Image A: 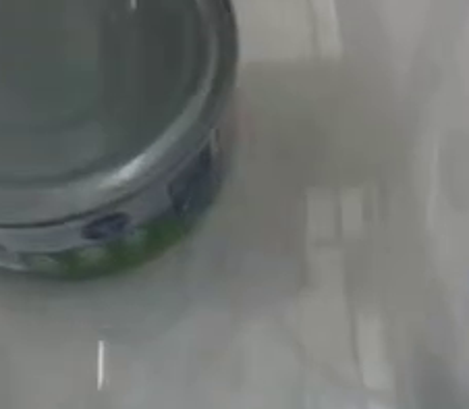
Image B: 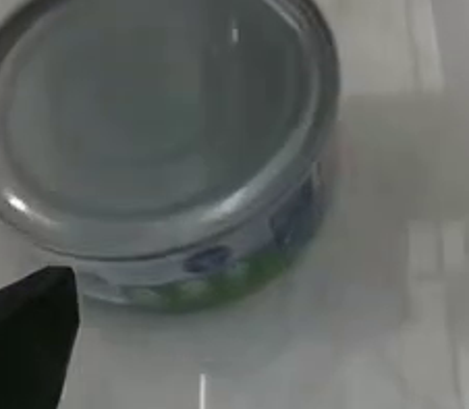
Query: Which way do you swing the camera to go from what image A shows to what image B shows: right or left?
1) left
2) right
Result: 1
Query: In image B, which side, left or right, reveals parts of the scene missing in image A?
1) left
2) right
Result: 1
